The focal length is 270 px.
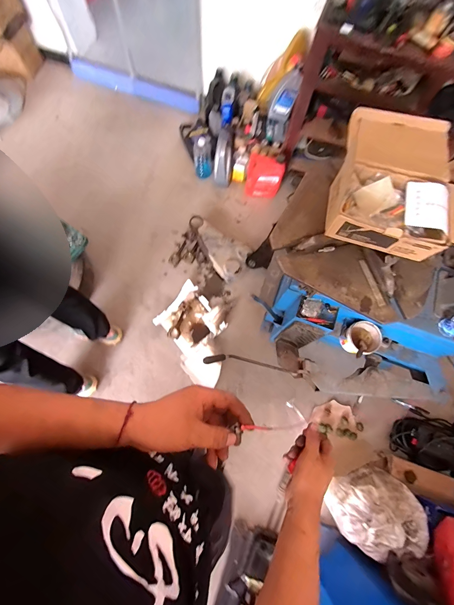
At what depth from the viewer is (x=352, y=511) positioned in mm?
1128

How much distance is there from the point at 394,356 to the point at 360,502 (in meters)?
0.61

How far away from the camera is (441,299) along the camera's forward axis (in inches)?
41.26

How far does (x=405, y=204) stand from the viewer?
0.73 meters

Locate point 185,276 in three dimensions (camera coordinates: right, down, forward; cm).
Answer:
(-23.5, -14.9, 156.6)

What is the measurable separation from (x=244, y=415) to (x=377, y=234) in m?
0.62

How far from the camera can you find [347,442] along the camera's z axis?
4.424 feet

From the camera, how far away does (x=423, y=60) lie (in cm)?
106.6

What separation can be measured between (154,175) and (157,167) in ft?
0.29

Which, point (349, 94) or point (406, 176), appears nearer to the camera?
point (406, 176)

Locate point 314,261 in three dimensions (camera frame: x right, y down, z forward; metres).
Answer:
(0.275, -0.129, 0.863)

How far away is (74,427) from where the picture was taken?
1.003ft

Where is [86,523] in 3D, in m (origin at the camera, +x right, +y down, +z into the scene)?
(-0.138, 0.218, 0.271)

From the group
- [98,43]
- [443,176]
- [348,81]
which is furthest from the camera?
[98,43]

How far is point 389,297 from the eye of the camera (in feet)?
2.74

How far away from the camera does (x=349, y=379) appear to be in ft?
3.82

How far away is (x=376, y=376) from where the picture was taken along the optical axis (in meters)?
1.10

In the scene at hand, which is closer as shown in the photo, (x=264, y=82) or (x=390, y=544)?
(x=390, y=544)

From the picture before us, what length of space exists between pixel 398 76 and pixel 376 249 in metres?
0.96

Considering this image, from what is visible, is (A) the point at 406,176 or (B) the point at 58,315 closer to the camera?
(A) the point at 406,176

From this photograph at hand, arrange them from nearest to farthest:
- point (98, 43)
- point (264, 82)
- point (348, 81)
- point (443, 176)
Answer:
point (443, 176) < point (348, 81) < point (264, 82) < point (98, 43)

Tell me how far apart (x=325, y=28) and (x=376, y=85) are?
1.085 feet

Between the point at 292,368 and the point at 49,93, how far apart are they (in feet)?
7.81
